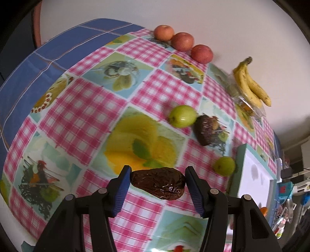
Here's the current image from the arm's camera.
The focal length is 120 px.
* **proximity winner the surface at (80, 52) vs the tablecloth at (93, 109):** tablecloth at (93, 109)
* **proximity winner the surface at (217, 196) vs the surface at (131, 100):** surface at (217, 196)
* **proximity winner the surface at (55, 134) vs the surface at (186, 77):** surface at (55, 134)
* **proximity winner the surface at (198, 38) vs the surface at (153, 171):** surface at (153, 171)
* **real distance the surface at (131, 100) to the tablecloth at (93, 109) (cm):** 6.8
